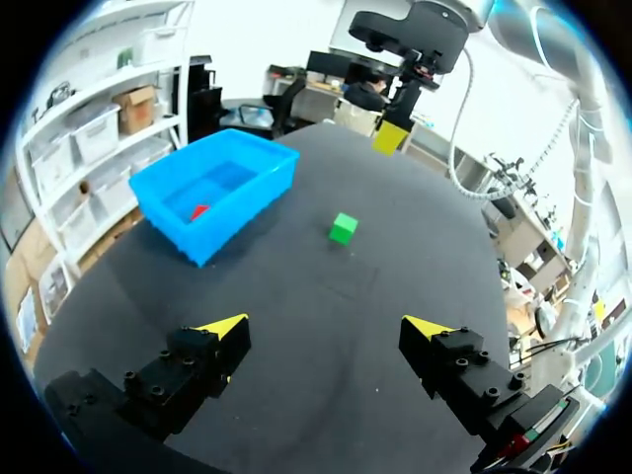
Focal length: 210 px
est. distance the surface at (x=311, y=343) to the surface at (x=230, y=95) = 2.440 m.
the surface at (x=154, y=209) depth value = 0.171 m.
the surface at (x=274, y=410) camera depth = 0.140 m.
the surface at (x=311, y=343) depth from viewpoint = 0.199 m.
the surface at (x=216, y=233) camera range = 0.222 m.
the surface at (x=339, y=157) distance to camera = 0.519 m.
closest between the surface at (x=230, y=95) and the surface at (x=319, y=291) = The surface at (x=319, y=291).
